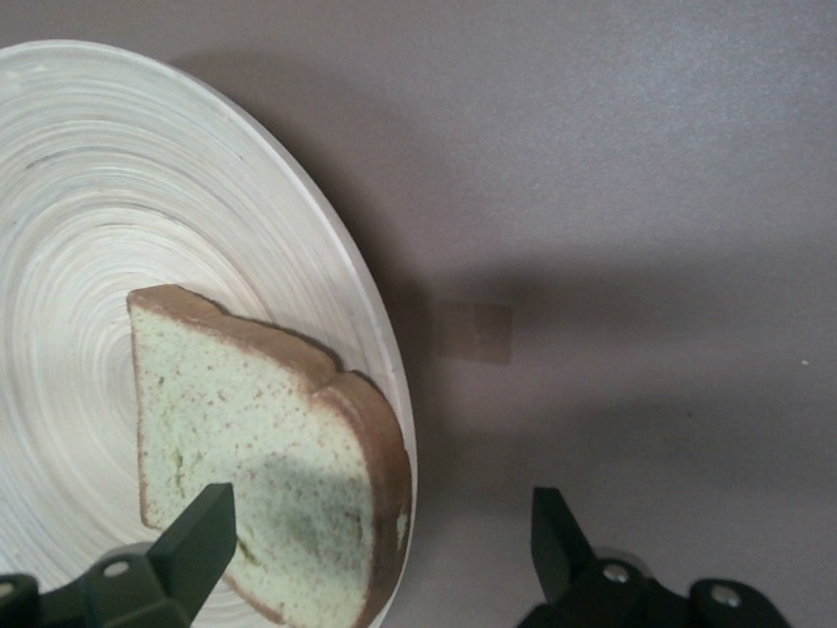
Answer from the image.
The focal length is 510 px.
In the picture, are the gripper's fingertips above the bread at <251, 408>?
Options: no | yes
no

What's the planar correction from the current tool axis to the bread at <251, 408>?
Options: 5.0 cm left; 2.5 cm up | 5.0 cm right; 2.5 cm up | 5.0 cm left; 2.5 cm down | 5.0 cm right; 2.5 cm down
5.0 cm left; 2.5 cm up

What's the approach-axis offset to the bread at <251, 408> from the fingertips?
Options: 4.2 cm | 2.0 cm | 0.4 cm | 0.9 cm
2.0 cm

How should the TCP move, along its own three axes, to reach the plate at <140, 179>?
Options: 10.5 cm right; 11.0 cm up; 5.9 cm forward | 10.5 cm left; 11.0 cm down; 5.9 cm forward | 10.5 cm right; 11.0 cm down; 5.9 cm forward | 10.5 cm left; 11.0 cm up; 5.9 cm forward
10.5 cm left; 11.0 cm up; 5.9 cm forward

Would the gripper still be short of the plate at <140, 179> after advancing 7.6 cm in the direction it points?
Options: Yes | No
No

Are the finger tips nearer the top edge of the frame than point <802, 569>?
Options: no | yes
yes

